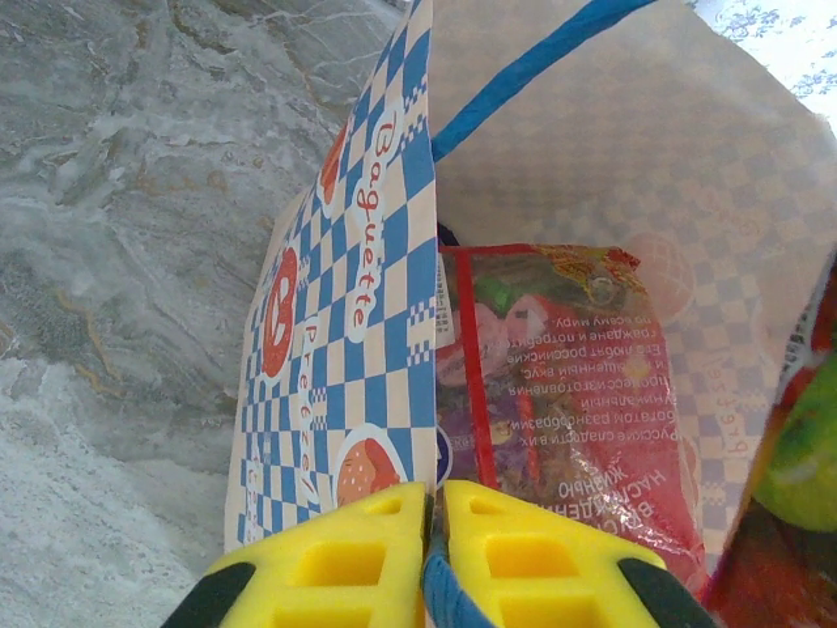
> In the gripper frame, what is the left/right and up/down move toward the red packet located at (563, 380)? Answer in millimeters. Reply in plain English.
Move the gripper 58 mm to the right and 53 mm down.
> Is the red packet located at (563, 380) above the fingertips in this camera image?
Yes.
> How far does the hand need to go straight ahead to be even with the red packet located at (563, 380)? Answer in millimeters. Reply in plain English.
The red packet located at (563, 380): 125 mm.
